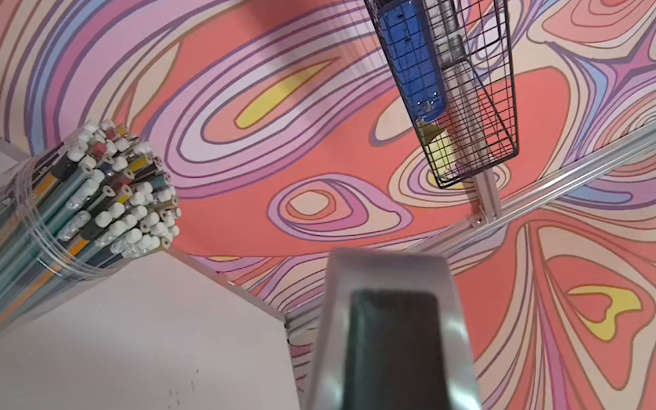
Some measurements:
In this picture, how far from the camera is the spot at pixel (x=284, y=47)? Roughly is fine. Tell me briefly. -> The spot at pixel (x=284, y=47) sits 52 cm from the camera.
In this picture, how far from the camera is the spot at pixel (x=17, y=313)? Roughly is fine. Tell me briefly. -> The spot at pixel (x=17, y=313) sits 30 cm from the camera.
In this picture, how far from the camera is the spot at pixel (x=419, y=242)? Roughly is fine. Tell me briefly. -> The spot at pixel (x=419, y=242) sits 91 cm from the camera.
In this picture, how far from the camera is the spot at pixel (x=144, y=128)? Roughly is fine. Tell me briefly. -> The spot at pixel (x=144, y=128) sits 54 cm from the camera.
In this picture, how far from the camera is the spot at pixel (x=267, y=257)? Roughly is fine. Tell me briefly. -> The spot at pixel (x=267, y=257) sits 80 cm from the camera.
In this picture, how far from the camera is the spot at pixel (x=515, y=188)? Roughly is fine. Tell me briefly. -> The spot at pixel (x=515, y=188) sits 84 cm from the camera.
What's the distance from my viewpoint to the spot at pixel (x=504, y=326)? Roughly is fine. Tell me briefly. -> From the lens, the spot at pixel (x=504, y=326) is about 78 cm away.
